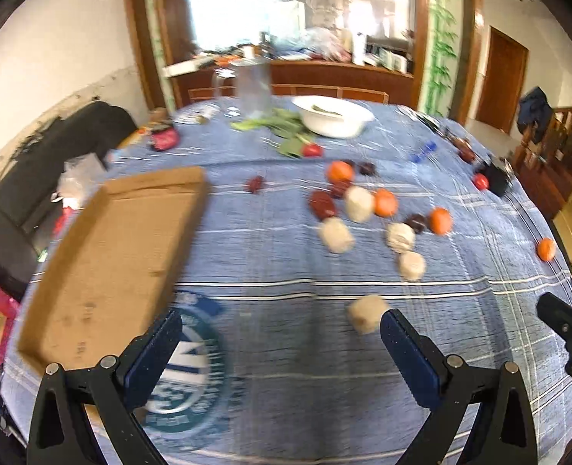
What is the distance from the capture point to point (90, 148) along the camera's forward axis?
0.83m

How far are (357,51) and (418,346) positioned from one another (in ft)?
3.41

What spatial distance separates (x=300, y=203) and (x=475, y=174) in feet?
1.21

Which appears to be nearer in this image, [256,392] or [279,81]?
[256,392]

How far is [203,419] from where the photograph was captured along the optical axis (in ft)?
0.43

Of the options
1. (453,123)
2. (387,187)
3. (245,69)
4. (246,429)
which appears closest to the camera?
(246,429)

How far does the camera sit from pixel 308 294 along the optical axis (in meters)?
0.20

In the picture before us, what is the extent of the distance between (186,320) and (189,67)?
3.895ft

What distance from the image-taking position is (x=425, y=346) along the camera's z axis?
7.0 cm

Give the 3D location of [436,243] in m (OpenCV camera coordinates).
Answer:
(0.178, 0.012, 0.238)

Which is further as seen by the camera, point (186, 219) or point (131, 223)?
point (131, 223)

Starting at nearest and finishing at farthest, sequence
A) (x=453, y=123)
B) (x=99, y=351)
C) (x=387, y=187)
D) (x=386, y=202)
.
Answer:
1. (x=99, y=351)
2. (x=386, y=202)
3. (x=387, y=187)
4. (x=453, y=123)

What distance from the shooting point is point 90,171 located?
0.60 m

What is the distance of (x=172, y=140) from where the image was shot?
0.42 meters

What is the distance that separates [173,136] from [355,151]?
0.36m

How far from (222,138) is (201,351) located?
394 mm

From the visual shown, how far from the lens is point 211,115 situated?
53.7 cm

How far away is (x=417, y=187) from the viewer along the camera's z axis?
0.31 metres

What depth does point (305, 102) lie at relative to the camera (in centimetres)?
42.8

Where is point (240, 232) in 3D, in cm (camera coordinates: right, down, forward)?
(-5.1, 0.0, 26.1)

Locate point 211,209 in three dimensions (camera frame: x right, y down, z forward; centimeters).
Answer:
(-9.6, -3.0, 29.1)

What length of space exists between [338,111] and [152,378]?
20.26 inches

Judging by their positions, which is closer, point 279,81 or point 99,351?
point 99,351
